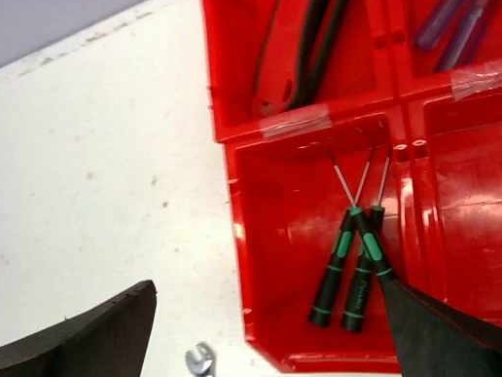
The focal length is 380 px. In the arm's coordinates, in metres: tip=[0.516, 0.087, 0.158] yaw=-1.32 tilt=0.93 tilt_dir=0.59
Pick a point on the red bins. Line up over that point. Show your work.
Red bins: pixel (234, 219)
Going straight down, the gripper lands at: (355, 263)
Error right in the picture: about -0.067 m
Error up in the picture: about 0.033 m
Picture right, in the arm's axes = (cos(yaw), sin(yaw)) = (cos(-1.32), sin(-1.32)) = (0.248, -0.969)
Picture up, in the arm's axes = (-sin(yaw), cos(yaw)) = (0.969, 0.248)
Move = error right * picture right + error up * picture up = -0.067 * (0.248, -0.969) + 0.033 * (0.969, 0.248) = (0.015, 0.073) m
New position = tip + move = (0.516, 0.087) + (0.015, 0.073) = (0.531, 0.160) m
Distance to move = sqrt(0.015^2 + 0.073^2) = 0.075 m
Lined up before the move (within 0.02 m)? 0.075 >= 0.02, so no
